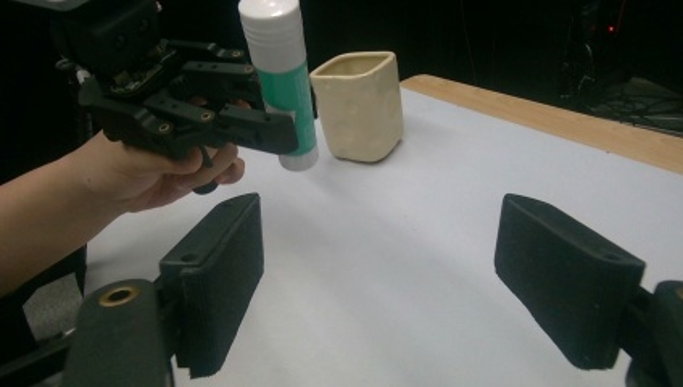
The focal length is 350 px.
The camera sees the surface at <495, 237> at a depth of 29.1 cm.
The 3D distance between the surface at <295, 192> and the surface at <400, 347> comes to 21.9 cm.
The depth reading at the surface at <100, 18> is 17.6 cm.
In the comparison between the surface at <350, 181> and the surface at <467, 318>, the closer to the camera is the surface at <467, 318>.
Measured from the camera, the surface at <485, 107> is 51.0 cm away.
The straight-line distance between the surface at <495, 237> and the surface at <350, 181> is 16.7 cm.
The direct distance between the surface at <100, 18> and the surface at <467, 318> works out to 27.8 cm.
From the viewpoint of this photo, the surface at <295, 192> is 40.1 cm away.
